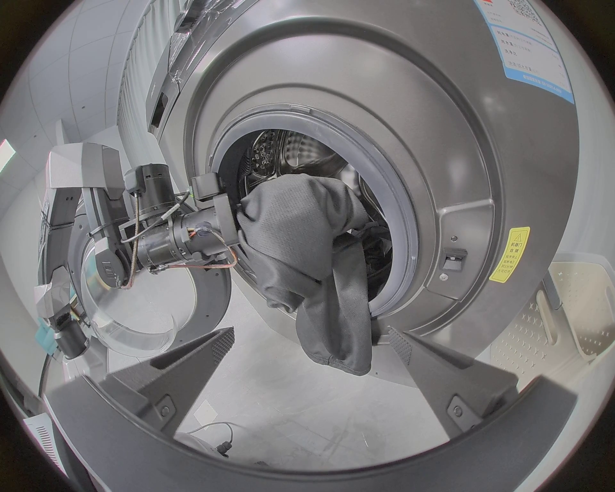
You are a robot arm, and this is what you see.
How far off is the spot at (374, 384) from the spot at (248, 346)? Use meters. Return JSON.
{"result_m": 0.489}
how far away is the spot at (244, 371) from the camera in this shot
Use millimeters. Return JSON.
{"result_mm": 505}
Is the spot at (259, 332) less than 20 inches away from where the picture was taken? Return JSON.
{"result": false}
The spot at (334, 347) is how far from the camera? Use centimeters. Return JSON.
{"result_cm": 24.0}
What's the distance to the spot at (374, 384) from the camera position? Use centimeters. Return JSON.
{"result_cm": 37.4}
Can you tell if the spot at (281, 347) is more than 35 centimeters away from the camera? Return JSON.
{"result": true}
